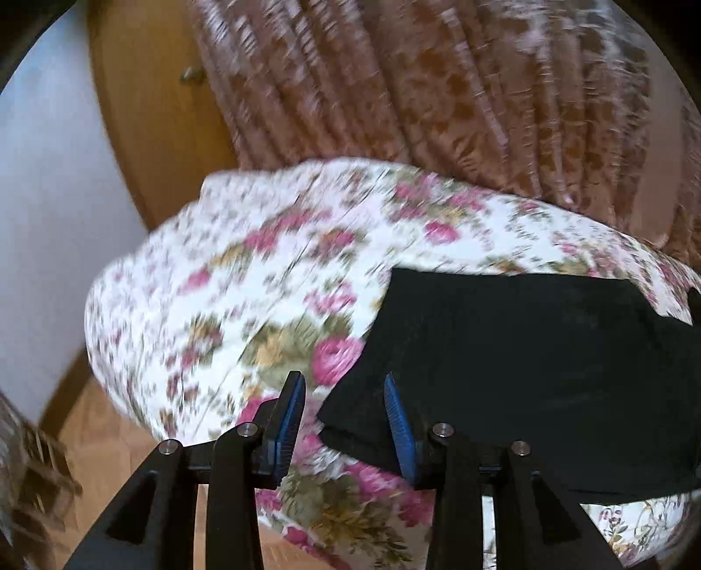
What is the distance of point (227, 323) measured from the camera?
283 mm

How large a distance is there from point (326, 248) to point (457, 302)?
0.207 meters

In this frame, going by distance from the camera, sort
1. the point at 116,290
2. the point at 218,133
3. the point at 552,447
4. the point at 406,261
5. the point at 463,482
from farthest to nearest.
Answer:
the point at 218,133
the point at 116,290
the point at 406,261
the point at 552,447
the point at 463,482

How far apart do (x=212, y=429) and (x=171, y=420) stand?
0.201 feet

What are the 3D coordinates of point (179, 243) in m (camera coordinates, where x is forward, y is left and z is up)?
(0.476, 0.346, 0.129)

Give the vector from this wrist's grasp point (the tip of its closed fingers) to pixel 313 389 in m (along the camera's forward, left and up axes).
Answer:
(0.093, 0.027, -0.038)

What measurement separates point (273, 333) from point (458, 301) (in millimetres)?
192

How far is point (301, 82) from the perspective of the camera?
1.379ft

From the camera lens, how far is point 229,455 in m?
0.063

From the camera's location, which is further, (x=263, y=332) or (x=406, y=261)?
(x=406, y=261)

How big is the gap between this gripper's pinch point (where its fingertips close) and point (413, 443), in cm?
6.3

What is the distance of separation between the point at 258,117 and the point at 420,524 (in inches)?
30.87

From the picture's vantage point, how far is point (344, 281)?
0.329 metres

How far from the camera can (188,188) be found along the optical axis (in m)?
0.976

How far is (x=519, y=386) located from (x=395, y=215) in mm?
335

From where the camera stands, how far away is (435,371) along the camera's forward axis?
205 millimetres

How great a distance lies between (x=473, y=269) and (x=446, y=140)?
1.094 ft

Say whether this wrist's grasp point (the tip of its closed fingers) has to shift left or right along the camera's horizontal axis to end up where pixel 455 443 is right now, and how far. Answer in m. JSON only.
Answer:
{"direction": "right", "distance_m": 0.034}

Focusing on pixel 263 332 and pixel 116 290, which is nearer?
pixel 263 332

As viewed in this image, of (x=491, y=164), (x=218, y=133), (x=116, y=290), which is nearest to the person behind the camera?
(x=116, y=290)

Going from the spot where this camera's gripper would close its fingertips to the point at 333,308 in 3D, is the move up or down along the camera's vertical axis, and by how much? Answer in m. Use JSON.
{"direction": "up", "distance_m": 0.032}

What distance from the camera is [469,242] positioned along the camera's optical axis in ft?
1.136

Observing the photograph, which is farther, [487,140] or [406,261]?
[487,140]

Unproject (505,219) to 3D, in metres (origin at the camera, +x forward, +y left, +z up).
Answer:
(0.378, -0.270, 0.143)

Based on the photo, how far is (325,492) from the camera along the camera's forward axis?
160 mm

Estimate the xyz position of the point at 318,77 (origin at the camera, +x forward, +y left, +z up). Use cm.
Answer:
(41.1, 5.5, 47.6)

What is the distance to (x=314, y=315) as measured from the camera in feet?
0.944
